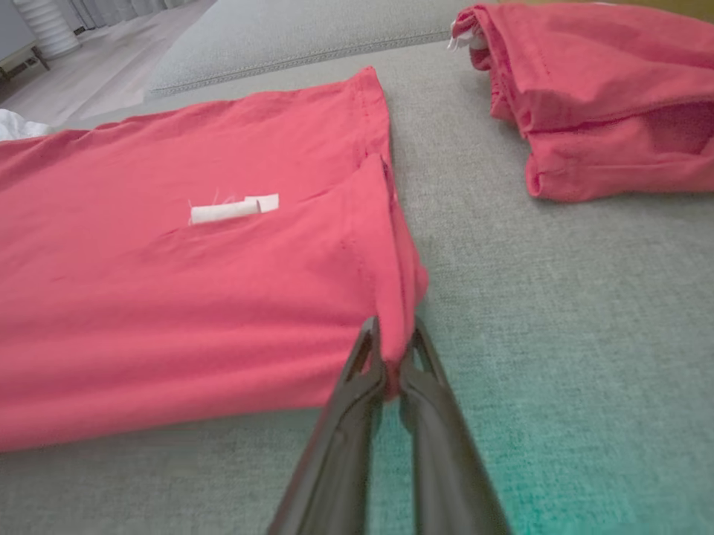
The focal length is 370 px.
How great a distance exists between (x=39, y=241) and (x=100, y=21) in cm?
399.4

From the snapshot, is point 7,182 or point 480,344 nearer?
point 480,344

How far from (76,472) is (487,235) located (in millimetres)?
169

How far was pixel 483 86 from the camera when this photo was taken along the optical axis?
236 mm

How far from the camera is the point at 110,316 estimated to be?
0.467 ft

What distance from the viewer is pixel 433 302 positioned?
132 millimetres

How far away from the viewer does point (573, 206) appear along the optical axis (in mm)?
150

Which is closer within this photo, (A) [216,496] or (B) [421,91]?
(A) [216,496]

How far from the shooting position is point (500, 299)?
128mm

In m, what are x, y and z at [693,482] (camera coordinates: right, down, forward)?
(0.088, 0.056, 0.082)

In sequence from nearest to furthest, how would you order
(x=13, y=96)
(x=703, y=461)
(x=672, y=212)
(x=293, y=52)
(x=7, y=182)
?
(x=703, y=461) < (x=672, y=212) < (x=7, y=182) < (x=293, y=52) < (x=13, y=96)

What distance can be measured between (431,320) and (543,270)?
47mm

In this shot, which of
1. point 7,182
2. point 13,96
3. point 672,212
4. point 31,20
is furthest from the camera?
point 31,20

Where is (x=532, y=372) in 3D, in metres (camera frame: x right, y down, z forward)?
(0.055, 0.033, 0.109)

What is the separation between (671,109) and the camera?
0.446 ft

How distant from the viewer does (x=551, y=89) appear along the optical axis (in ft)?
0.47

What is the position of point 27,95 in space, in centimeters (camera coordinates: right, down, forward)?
(-177.9, -92.9, 210.8)

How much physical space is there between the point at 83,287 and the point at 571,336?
0.614 ft

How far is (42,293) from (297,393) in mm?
125

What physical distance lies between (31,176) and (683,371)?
0.35 metres

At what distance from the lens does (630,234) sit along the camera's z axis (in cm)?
13.6

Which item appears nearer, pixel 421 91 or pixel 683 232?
pixel 683 232

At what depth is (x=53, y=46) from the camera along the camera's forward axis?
2603 millimetres
